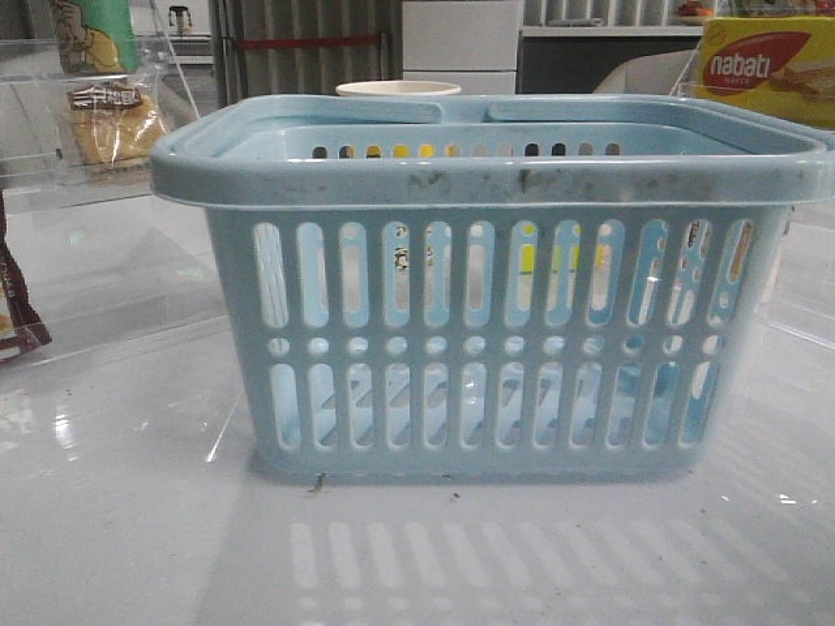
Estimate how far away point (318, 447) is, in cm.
33.9
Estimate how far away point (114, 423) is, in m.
0.409
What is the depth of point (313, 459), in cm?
34.2
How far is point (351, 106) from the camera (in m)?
0.455
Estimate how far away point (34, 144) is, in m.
1.491
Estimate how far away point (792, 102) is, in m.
0.584
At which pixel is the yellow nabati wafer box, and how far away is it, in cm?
(780, 63), 58.6 cm
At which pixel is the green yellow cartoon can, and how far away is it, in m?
(90, 37), 0.571 m
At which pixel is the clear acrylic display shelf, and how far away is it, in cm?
(788, 82), 58.3 cm
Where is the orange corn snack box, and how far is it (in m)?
(739, 258), 0.294 m
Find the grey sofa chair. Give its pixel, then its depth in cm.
(660, 72), 162.6 cm
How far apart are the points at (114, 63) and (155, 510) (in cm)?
43.7
